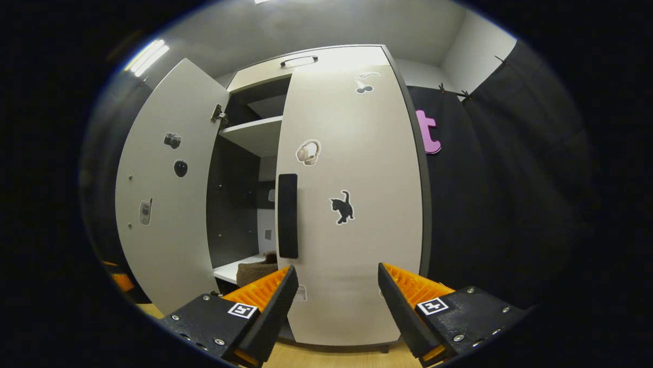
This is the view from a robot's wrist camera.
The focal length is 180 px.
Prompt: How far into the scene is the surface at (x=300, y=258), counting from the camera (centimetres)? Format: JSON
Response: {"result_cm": 25.9}

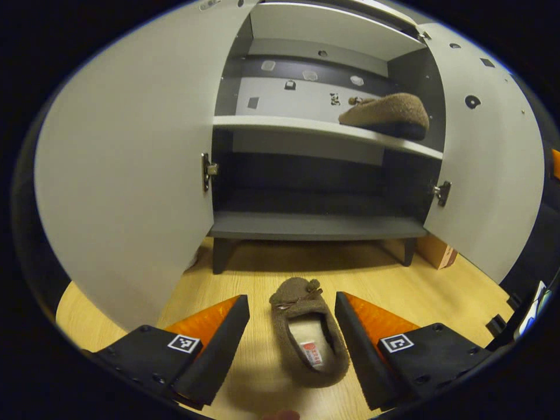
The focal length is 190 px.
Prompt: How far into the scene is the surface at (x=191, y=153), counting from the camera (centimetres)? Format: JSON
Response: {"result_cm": 20.1}

